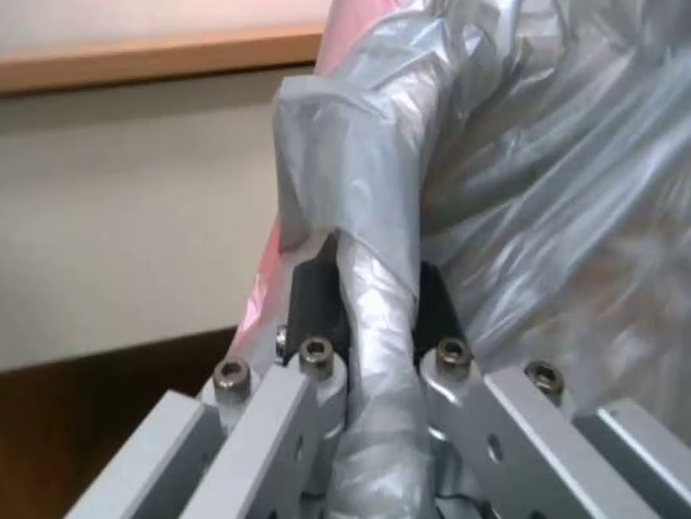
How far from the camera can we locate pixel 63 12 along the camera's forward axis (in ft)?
1.670

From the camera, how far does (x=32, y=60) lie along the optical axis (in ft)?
0.666

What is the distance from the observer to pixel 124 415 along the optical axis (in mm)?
598

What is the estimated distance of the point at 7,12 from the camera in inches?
19.49

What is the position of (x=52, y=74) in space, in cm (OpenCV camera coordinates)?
(-15.4, -7.3, 21.0)

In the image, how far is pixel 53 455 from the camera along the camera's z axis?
453mm

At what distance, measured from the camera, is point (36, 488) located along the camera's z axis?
41.7 cm

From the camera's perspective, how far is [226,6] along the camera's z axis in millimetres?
549

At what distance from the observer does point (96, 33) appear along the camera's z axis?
1.718ft

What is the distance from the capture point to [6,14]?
495 millimetres
